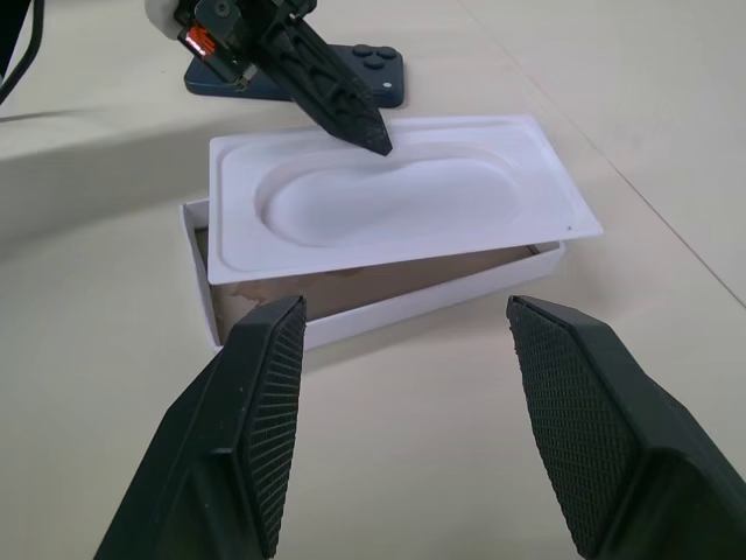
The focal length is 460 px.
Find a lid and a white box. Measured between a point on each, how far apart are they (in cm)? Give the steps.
Lid: at (304, 203), depth ≈ 21.0 cm
White box: at (356, 321), depth ≈ 19.3 cm
Offset in the image plane ≈ 5.7 cm
Depth offset = 21.0 - 19.3 = 1.7 cm
Total distance = sqrt(offset in the image plane^2 + depth offset^2) = sqrt(5.7^2 + 1.7^2) = 5.9 cm
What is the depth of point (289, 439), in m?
0.079
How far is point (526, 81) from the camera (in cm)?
35.4
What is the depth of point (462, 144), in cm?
23.4
